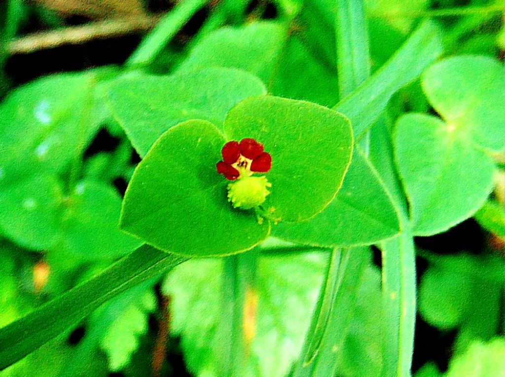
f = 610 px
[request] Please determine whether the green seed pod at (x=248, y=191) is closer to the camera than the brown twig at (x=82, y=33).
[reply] Yes.
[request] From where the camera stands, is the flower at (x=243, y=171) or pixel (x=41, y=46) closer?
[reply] The flower at (x=243, y=171).
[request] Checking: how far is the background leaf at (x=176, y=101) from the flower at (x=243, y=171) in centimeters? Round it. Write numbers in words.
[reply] One centimetre.
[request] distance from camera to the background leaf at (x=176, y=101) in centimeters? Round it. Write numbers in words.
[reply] Five centimetres.
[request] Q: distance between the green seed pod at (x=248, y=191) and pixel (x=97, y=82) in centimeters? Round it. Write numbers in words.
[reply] Three centimetres.
